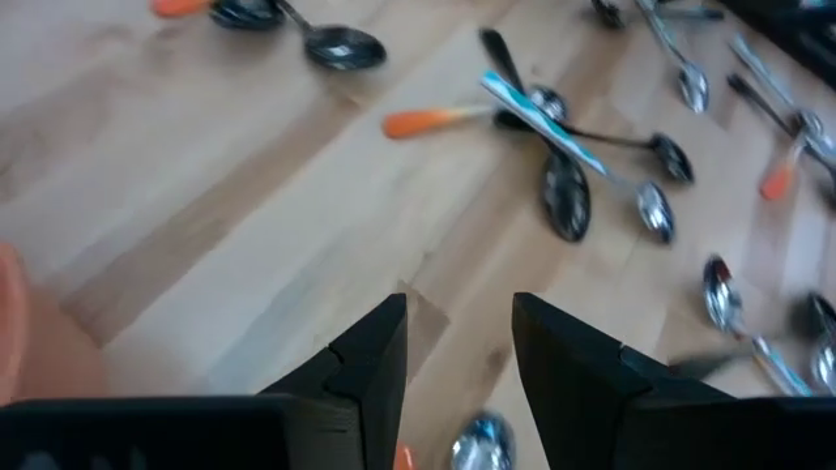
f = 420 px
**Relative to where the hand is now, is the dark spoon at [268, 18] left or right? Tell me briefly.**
Left, as far as I can tell.

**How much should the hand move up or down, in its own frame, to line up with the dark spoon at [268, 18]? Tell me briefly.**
Nudge it 98 mm up.

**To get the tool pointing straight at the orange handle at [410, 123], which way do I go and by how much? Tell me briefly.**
About 19 mm left and 30 mm up.

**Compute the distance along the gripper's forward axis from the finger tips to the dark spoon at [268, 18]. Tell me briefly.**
216 mm forward.

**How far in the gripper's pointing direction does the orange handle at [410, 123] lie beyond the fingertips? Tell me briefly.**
213 mm.

